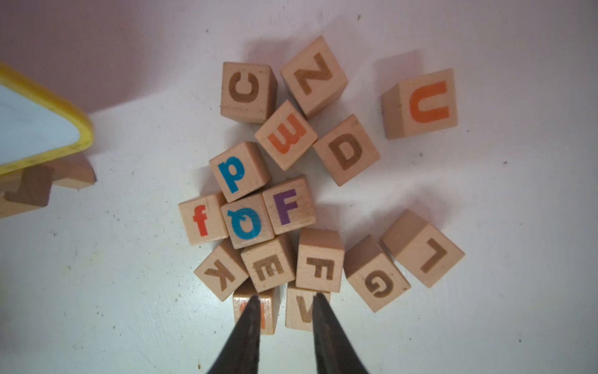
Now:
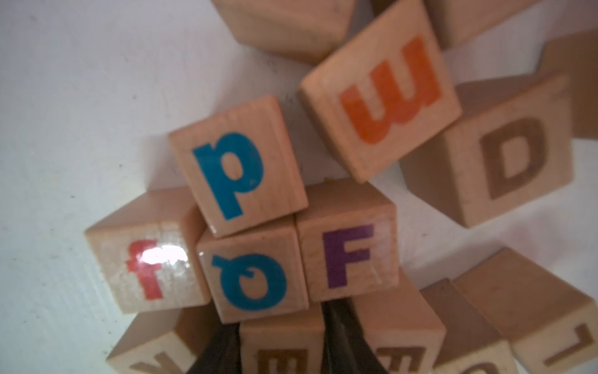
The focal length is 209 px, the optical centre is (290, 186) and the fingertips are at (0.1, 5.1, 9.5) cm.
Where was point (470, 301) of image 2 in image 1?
[376, 242]
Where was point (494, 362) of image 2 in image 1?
[382, 269]
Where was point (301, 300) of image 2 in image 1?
[269, 232]
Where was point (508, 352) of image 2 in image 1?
[388, 261]
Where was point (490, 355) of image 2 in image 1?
[377, 265]
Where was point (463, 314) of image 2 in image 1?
[369, 247]
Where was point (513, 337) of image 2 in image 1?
[391, 253]
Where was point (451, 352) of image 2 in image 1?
[356, 266]
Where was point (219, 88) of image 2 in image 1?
[229, 141]
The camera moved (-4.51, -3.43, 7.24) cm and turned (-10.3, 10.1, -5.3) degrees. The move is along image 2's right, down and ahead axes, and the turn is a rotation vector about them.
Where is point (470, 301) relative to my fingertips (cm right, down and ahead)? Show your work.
Match in image 1: (376, 242)
Lens distortion: small
Corrected for the turn = (376, 242) rotated by (10.3, -10.1, 5.3) degrees = (330, 207)
Parallax in x = 330 - 470 = -140 px
Pixels from centre = 330 - 290 = 40 px
Depth = (focal length * move right - pixels from centre * move ahead) / parallax = (209 * (-4.51) - 40 * 7.24) / (-140) = (-942.59 - 289.6) / (-140) = -1232.19 / (-140) = 8.8 cm
Right of the camera ≈ 7.6 cm
Down from the camera ≈ 4.5 cm
Offset = (right, down, depth) - fingertips = (7.6, 4.5, 8.8) - (0.1, 5.1, 9.5) = (7.5, -0.6, -0.7) cm
Between the fingers? no
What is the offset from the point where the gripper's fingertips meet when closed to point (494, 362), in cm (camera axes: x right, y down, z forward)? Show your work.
Match in image 1: (382, 269)
Lens distortion: small
Corrected for the turn = (382, 269) rotated by (10.3, -10.1, 5.3) degrees = (332, 230)
Parallax in x = 332 - 494 = -162 px
Pixels from centre = 332 - 290 = 42 px
Depth = (focal length * move right - pixels from centre * move ahead) / parallax = (209 * (-4.51) - 42 * 7.24) / (-162) = (-942.59 - 304.08) / (-162) = -1246.67 / (-162) = 7.7 cm
Right of the camera ≈ 7.6 cm
Down from the camera ≈ 6.0 cm
Offset = (right, down, depth) - fingertips = (7.6, 6.0, 7.7) - (0.1, 5.1, 9.5) = (7.5, 0.9, -1.8) cm
Between the fingers? no
